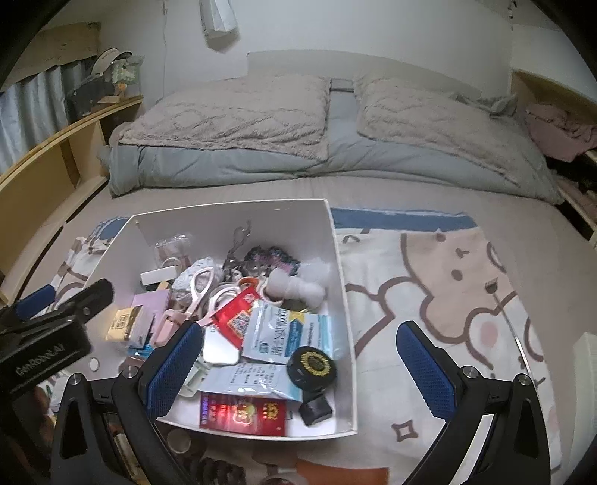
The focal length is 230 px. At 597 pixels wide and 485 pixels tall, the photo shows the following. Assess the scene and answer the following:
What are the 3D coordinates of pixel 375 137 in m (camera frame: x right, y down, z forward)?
(0.223, -0.356, 0.598)

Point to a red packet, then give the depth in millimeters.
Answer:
(244,414), 180 millimeters

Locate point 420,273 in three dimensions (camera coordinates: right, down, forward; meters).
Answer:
(0.195, 0.027, 0.340)

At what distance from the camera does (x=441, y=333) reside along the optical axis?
261mm

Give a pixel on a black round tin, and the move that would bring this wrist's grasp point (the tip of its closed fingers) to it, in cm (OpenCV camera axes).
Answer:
(311,366), offset (0.9, 6.6, 6.8)

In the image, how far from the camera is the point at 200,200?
0.55 meters

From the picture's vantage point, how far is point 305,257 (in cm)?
34.5

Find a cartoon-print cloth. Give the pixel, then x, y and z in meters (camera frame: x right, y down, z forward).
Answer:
[447,283], at (0.241, 0.044, 0.322)

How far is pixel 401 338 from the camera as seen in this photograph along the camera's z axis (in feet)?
0.33

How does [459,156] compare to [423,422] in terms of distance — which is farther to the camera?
[459,156]

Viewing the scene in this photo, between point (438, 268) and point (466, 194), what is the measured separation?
0.41 m

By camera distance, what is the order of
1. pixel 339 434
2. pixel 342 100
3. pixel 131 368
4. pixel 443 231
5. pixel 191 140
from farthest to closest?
pixel 342 100 > pixel 191 140 > pixel 443 231 > pixel 339 434 > pixel 131 368

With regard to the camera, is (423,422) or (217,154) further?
(217,154)

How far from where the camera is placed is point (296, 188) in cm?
57.4

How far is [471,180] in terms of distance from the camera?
57.3cm

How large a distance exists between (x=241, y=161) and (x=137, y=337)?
52.2 cm

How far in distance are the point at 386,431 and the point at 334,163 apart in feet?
2.04

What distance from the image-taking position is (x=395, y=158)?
595 mm

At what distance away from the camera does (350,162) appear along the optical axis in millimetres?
612

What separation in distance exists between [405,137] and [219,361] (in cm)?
72.6
